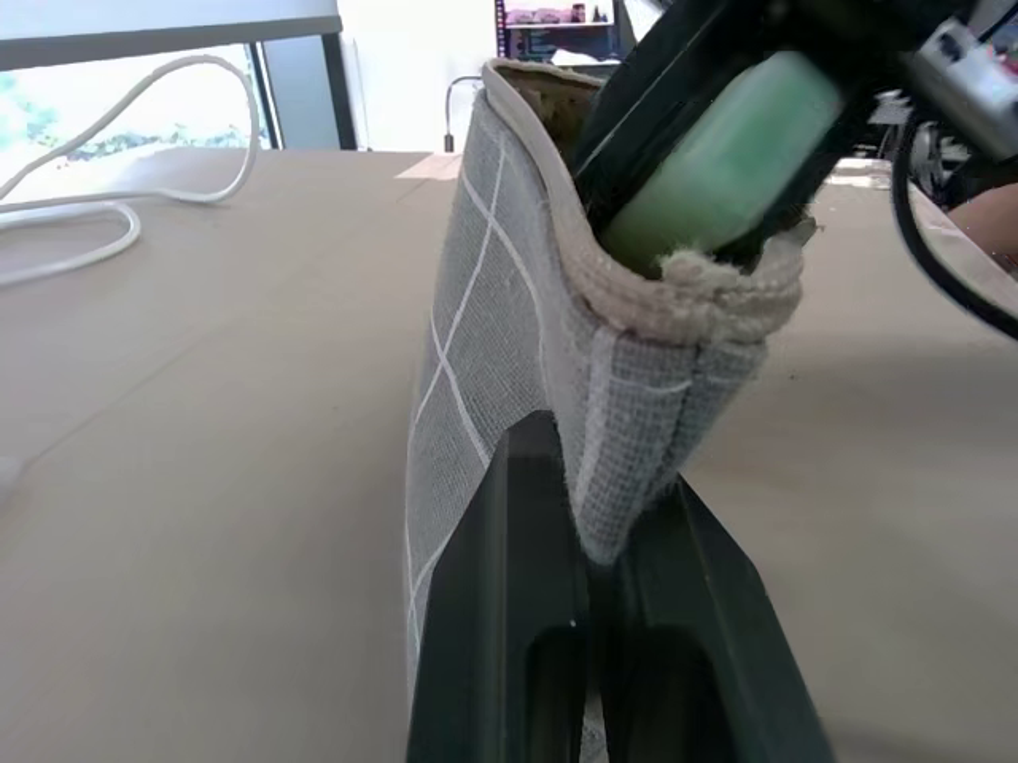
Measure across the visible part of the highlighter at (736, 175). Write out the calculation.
True size ≈ 1.4 cm
Opposite edges: (686, 134), (772, 205)
Size in the image = √((772 - 686)² + (205 - 134)²) = 112 px
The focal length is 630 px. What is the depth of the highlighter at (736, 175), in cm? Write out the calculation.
Distance = focal length × true size / size in the image = 630 × 1.4 / 112 = 7.9 cm
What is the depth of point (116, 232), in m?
0.440
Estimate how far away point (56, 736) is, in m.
0.133
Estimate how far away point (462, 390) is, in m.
0.124
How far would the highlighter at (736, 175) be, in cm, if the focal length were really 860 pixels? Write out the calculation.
Distance = focal length × true size / size in the image = 860 × 1.4 / 112 = 10.8 cm
